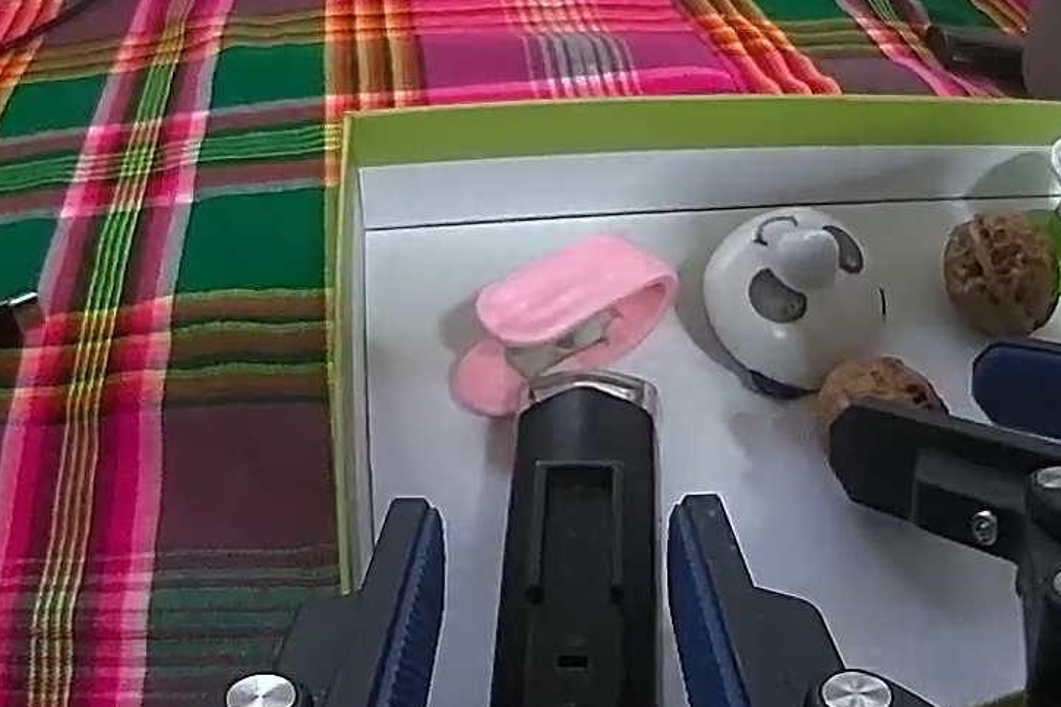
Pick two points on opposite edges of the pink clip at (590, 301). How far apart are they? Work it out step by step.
Actual size ≈ 4.8 cm
Edge pixels: (454, 373), (664, 263)
Size in pixels = √((664 - 454)² + (373 - 263)²) = 237 px
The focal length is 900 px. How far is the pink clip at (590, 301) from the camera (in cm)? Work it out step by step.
Depth = focal length · actual size / size in pixels = 900 · 4.8 / 237 = 18.2 cm
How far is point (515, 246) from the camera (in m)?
0.212
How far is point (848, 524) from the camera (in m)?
0.165
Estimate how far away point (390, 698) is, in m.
0.080
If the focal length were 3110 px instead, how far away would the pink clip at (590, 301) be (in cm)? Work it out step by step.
Depth = focal length · actual size / size in pixels = 3110 · 4.8 / 237 = 63.0 cm
